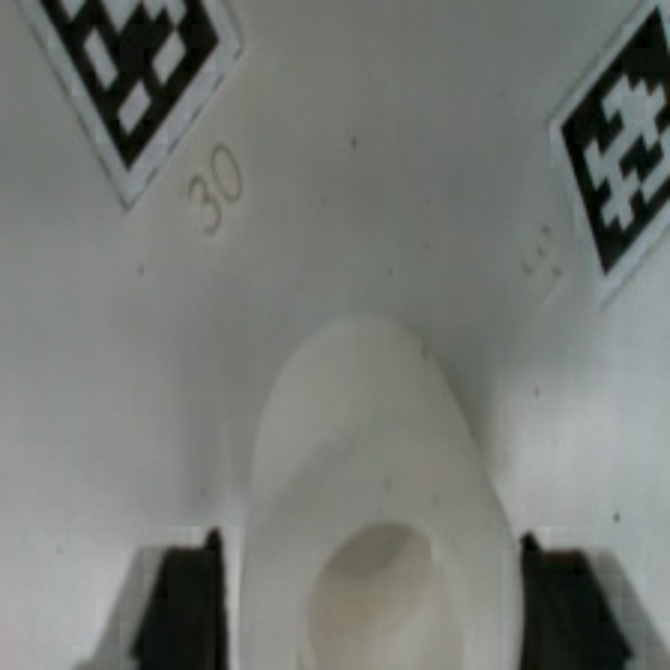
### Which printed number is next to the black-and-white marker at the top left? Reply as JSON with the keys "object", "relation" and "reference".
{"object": "number 30", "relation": "next to", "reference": "top-left black-and-white marker"}

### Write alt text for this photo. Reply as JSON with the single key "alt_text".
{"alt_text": "Blurry close-up of an off-white, tube-like part with a hole, between two dark gripper fingers, over a pale surface with black-and-white markers."}

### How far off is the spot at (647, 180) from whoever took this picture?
Close to 0.090 metres.

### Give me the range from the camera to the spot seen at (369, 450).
Maybe 0.063 metres.

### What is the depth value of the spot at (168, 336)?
Close to 0.087 metres.

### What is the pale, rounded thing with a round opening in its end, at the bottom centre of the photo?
It is a smooth off-white plastic-looking part, roughly tube-shaped, with a hole in its end.

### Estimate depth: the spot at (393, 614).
I'd say 0.083 metres.

